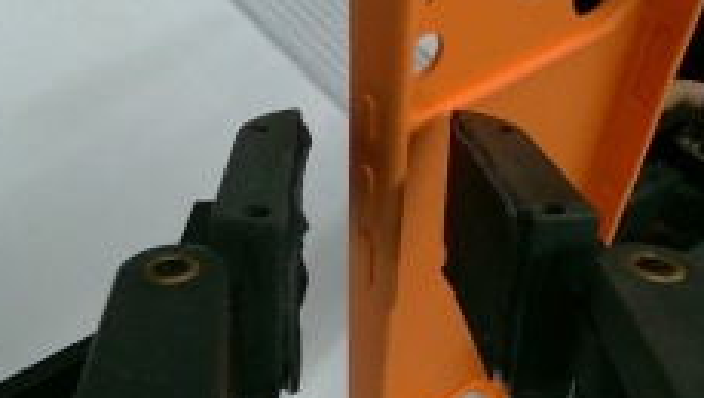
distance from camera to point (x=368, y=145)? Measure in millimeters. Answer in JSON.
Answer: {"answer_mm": 111}
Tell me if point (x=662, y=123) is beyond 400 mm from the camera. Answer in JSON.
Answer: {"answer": false}
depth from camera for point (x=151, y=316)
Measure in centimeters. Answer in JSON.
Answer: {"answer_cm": 6.8}
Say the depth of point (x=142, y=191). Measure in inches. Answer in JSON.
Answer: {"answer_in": 10.1}
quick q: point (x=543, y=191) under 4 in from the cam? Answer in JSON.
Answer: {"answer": true}
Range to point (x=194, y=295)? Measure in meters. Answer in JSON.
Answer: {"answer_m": 0.071}
